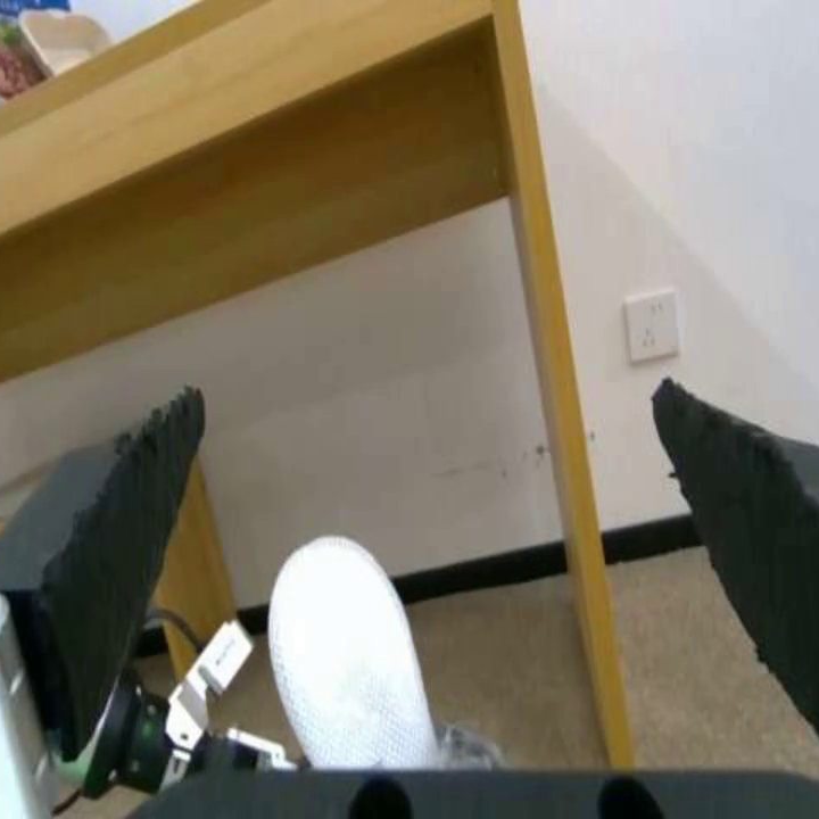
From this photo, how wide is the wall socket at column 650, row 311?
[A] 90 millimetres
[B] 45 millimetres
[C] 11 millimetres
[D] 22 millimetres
A
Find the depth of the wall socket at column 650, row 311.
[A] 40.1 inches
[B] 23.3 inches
A
